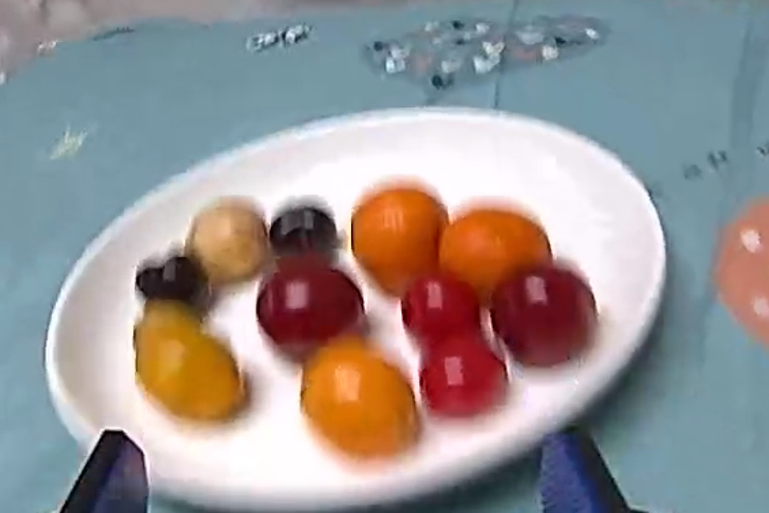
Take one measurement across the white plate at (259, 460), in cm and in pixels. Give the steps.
Physical size ≈ 24.5 cm
Edge pixels: (46, 374), (664, 250)
Size in the image = √((664 - 46)² + (374 - 250)²) = 630 px
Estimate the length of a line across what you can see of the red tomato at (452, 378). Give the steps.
Physical size ≈ 3.0 cm
Edge pixels: (420, 387), (505, 366)
Size in the image = √((505 - 420)² + (387 - 366)²) = 88 px
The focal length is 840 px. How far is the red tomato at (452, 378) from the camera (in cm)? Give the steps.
Distance = focal length × physical size / size in the image = 840 × 3.0 / 88 = 28.6 cm
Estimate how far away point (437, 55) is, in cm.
54.3
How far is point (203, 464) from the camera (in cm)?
29.6
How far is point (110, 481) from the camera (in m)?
0.102
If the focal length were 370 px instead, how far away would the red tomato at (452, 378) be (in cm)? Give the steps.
Distance = focal length × physical size / size in the image = 370 × 3.0 / 88 = 12.6 cm
